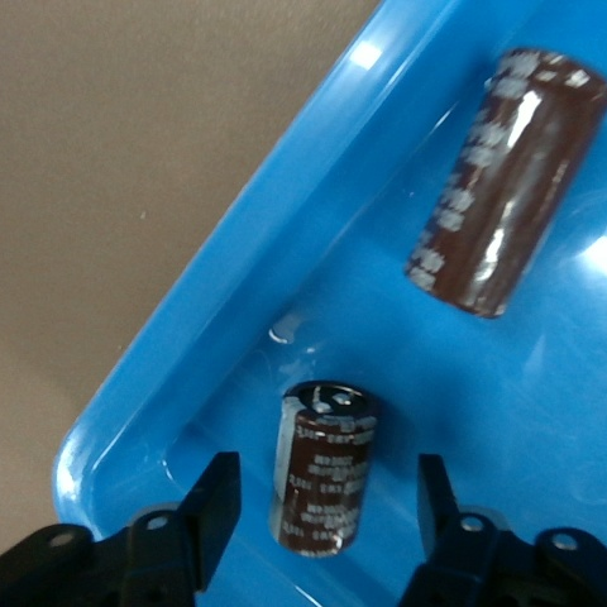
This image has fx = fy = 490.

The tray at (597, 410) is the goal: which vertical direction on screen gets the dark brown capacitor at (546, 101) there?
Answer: down
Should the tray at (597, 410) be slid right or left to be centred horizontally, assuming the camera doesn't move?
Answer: left
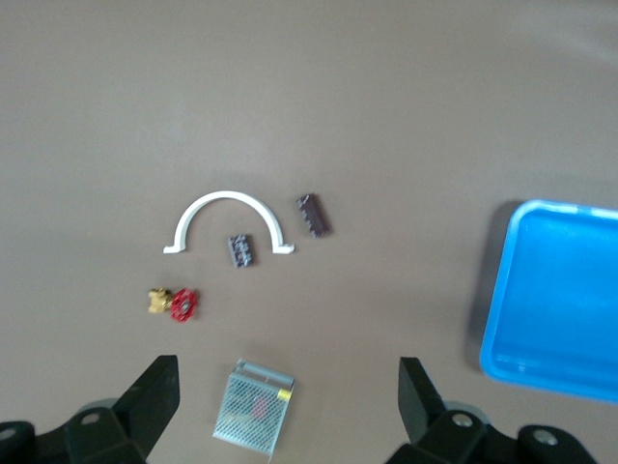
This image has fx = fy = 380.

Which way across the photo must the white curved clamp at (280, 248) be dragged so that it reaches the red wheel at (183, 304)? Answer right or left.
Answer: left
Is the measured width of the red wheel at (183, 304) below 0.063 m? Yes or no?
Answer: yes
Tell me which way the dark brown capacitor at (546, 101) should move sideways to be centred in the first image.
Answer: left
